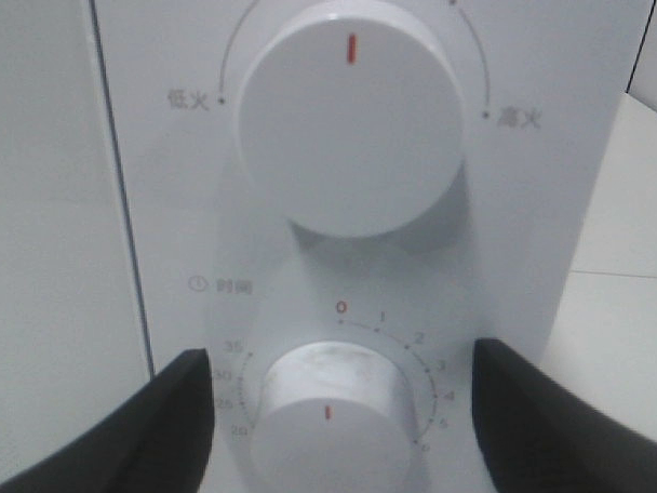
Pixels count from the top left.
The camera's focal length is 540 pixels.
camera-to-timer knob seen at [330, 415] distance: 11.3 cm.
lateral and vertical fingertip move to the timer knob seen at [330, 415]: Left by 0.2 cm; down by 0.3 cm.
